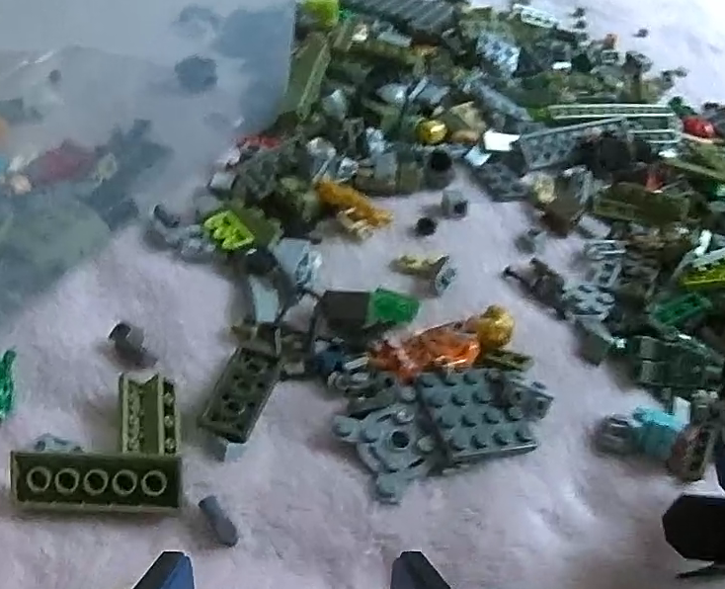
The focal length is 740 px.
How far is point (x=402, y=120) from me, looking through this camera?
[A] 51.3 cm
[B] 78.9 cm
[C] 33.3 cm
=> [C]
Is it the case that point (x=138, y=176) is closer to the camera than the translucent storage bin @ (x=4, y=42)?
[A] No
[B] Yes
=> [A]
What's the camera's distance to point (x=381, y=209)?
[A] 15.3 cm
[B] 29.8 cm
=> [B]
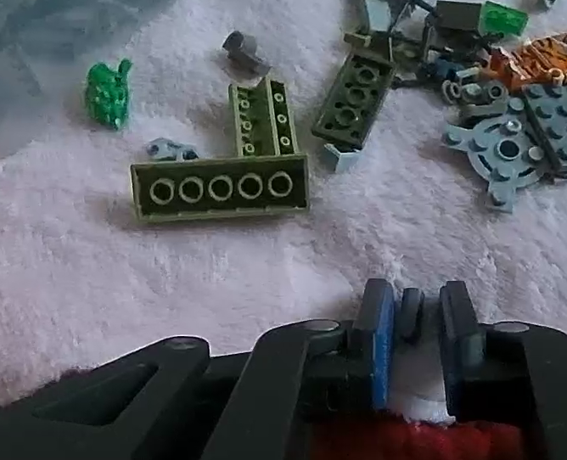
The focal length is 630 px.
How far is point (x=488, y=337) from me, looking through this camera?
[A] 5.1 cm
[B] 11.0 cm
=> [B]
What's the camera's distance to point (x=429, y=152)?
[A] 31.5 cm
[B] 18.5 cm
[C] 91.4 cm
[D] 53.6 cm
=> [B]
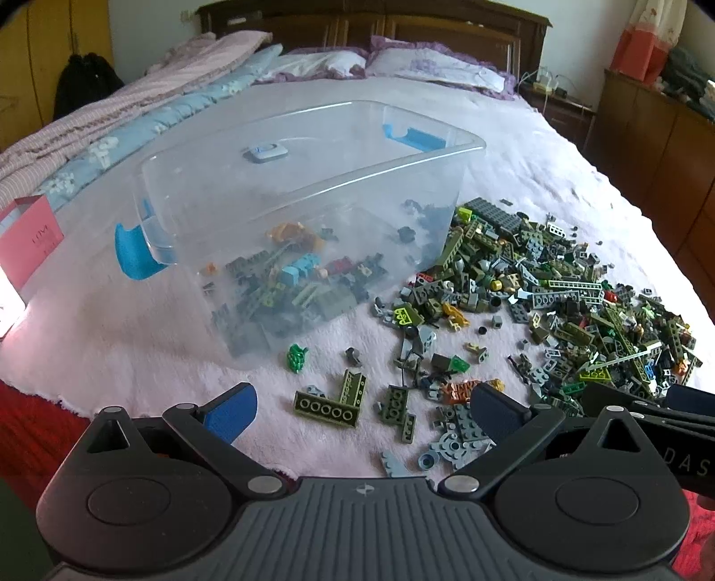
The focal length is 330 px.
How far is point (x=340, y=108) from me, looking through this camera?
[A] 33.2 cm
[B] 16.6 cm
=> [A]
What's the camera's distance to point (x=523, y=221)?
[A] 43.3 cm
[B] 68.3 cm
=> [A]
